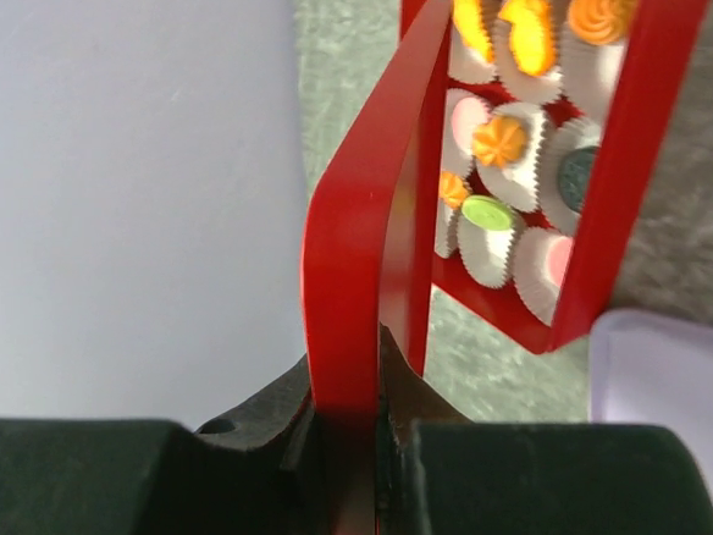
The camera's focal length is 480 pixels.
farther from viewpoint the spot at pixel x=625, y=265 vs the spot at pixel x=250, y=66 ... The spot at pixel x=250, y=66.
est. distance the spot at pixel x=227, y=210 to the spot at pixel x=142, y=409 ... 0.359 m.
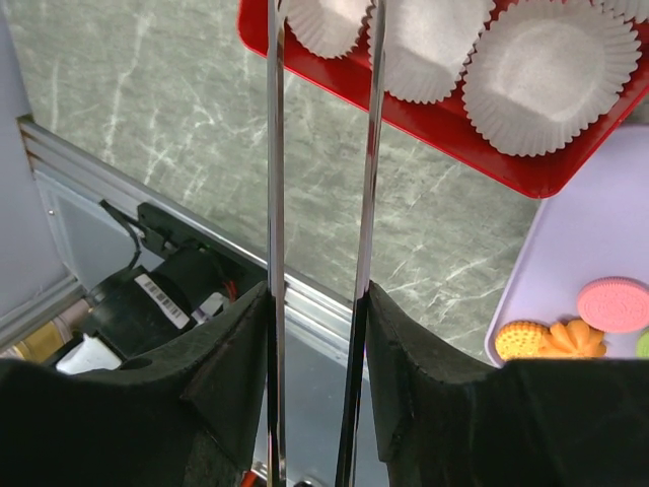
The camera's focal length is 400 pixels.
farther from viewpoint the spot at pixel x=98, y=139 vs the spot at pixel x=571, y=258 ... The spot at pixel x=98, y=139.
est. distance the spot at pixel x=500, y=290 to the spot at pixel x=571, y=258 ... 0.060 m.
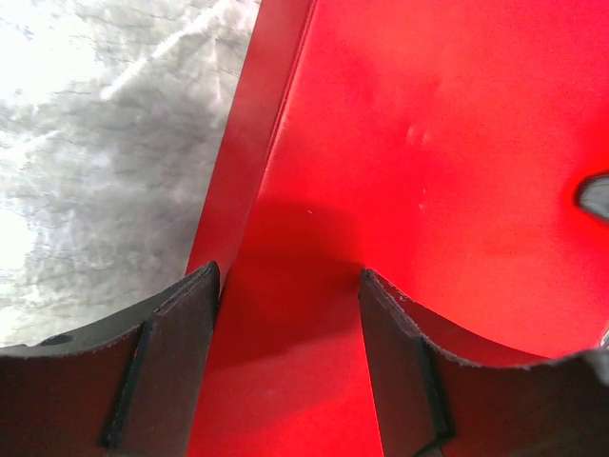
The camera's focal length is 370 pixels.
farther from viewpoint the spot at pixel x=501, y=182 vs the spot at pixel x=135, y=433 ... The spot at pixel x=501, y=182.
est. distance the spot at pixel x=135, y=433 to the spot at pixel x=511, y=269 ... 0.164 m.
